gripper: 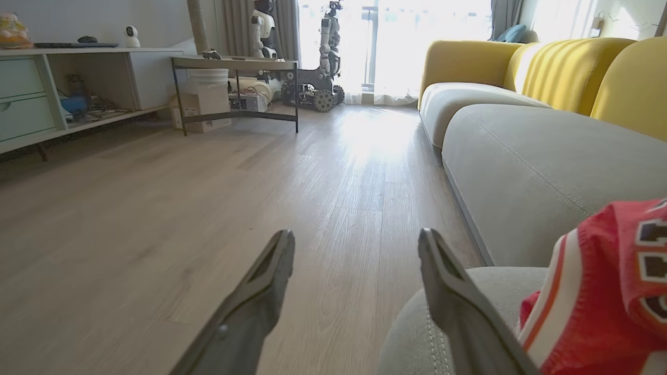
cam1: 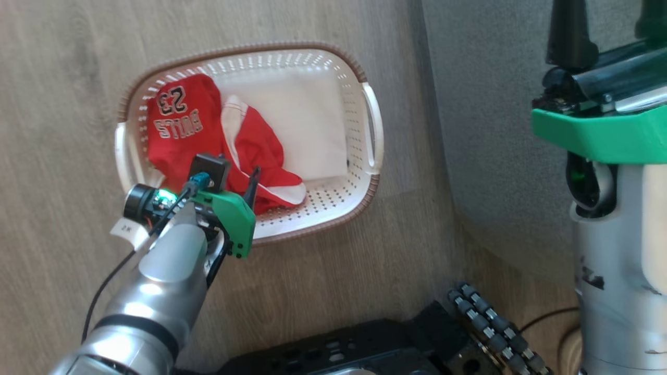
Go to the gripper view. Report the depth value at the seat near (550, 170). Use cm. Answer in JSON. {"value_cm": 60.8}
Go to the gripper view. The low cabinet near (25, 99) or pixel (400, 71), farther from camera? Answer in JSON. {"value": "pixel (400, 71)"}
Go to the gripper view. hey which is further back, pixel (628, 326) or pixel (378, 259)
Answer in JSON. {"value": "pixel (378, 259)"}
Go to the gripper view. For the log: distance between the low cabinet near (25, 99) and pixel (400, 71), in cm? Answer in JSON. {"value_cm": 330.6}
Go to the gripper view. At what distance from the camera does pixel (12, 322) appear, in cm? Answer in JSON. {"value_cm": 69.7}
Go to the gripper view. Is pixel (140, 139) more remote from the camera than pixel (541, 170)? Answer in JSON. {"value": true}
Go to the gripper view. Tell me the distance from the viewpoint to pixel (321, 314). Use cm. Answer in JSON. {"value_cm": 72.7}
